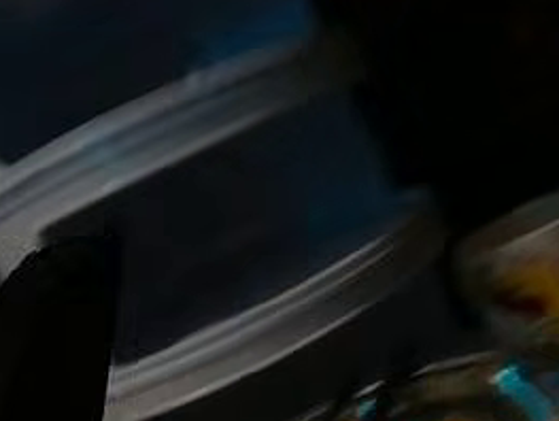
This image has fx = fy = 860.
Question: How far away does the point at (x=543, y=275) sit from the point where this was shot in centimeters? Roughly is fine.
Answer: 44

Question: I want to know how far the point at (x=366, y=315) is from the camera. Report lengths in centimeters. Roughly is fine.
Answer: 42

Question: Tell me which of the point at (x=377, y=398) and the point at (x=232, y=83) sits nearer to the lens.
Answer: point at (x=377, y=398)

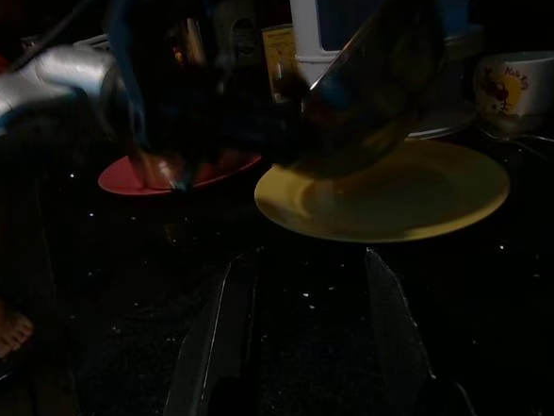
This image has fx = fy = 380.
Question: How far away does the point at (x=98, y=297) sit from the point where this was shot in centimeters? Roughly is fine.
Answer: 27

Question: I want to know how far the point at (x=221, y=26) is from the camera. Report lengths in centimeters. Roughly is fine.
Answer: 69

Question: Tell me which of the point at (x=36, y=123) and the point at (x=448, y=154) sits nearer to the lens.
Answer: point at (x=36, y=123)

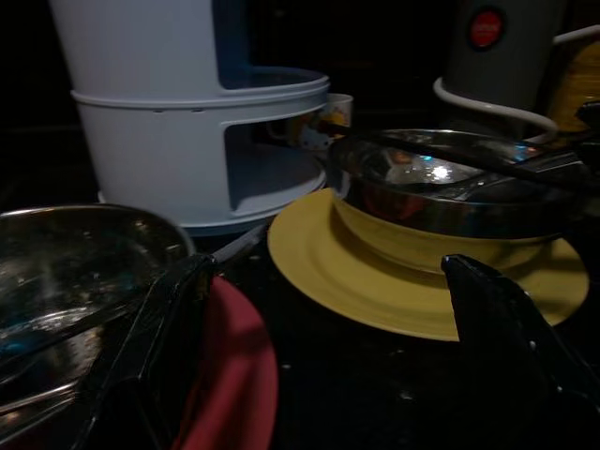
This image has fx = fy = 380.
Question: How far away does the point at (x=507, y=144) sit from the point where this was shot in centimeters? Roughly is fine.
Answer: 30

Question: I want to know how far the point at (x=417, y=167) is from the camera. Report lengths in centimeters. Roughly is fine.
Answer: 31

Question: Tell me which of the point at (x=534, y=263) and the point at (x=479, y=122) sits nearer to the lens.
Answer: point at (x=534, y=263)

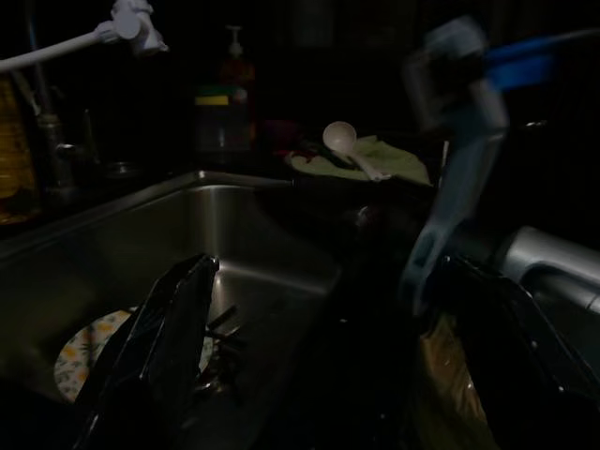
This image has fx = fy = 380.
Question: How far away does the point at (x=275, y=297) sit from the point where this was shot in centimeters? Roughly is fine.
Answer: 67

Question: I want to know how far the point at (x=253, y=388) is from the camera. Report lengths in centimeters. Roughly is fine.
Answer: 51

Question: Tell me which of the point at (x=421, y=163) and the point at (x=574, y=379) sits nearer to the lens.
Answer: point at (x=574, y=379)

